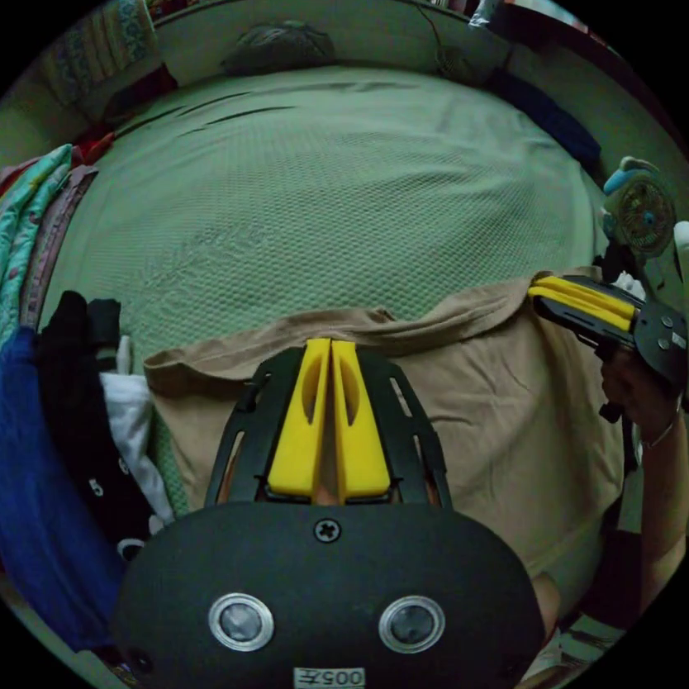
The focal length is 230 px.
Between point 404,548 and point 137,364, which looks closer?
point 404,548

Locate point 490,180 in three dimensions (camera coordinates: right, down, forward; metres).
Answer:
(0.308, -0.345, 0.359)

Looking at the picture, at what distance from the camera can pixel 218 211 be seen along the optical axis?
0.283m

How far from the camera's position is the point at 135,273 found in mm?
249

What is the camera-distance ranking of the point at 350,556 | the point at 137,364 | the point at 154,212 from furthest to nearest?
the point at 154,212, the point at 137,364, the point at 350,556

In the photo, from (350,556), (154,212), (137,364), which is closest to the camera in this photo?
(350,556)

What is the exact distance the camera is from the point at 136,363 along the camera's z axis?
20.4cm

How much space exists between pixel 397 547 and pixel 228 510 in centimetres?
4.4

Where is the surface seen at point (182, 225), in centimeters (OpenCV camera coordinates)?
(-24.5, -18.6, 27.5)

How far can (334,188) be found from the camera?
30.5 cm

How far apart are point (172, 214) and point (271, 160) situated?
0.640ft

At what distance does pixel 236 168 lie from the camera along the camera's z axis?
0.318 meters

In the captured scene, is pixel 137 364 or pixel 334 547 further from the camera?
pixel 137 364

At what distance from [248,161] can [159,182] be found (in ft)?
0.672

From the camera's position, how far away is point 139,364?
0.667ft

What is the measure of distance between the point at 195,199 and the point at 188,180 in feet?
0.271

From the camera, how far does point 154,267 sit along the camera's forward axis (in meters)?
0.253

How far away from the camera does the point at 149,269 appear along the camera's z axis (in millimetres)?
251

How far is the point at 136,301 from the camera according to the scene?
0.236m

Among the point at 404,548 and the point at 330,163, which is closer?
the point at 404,548

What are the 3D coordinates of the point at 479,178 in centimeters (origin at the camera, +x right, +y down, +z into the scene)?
(27.7, -34.0, 35.5)

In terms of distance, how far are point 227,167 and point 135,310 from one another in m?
0.301

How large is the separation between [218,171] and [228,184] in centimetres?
6.3
